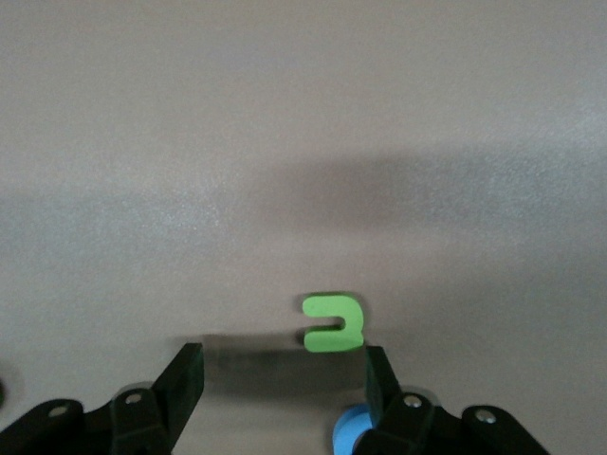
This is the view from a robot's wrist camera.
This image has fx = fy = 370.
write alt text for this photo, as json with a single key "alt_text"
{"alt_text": "a robot gripper's black fingers over a plain greyish surface, with a green character-shaped piece and a partly hidden blue piece nearby"}
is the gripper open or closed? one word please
open
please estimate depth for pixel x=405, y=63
It's 14.6 centimetres away.
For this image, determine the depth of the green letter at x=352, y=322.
Roughly 14.7 centimetres from the viewpoint.
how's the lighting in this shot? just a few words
dim, with soft glare and shadows
